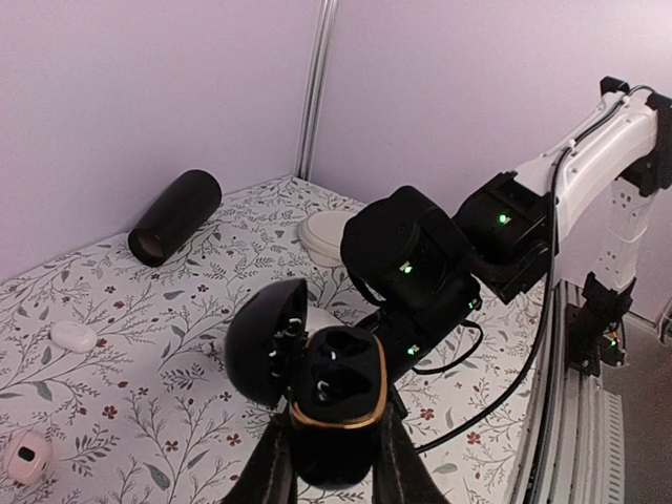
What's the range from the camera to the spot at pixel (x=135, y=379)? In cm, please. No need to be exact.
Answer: 34
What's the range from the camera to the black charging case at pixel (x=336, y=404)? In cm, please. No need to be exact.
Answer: 7
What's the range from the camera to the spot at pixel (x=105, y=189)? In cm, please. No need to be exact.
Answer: 52
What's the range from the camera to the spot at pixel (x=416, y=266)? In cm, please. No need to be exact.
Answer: 21
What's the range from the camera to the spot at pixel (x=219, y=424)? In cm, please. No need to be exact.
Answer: 32
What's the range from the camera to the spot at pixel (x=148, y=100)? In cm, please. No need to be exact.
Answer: 53
